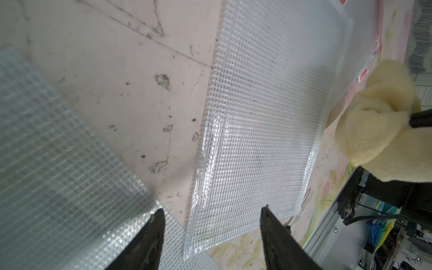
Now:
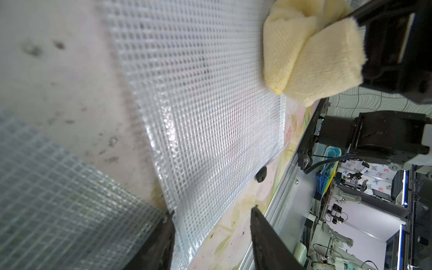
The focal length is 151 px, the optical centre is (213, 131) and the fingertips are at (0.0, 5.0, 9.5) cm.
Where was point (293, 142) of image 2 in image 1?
[332, 193]
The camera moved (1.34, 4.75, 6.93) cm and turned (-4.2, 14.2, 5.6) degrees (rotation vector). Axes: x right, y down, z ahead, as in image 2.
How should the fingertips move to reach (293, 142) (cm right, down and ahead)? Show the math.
Match in image 1: (332, 193)
Lens distortion: small, but non-square pixels can throw off triangulation
Estimated depth ≈ 25.6 cm
Right of the camera ≈ 13.5 cm
Down from the camera ≈ 1.7 cm
Offset = (right, down, depth) - fingertips = (13.5, 1.7, 25.6) - (0.0, 5.0, 9.5) = (13.5, -3.3, 16.1) cm
Between the fingers? no
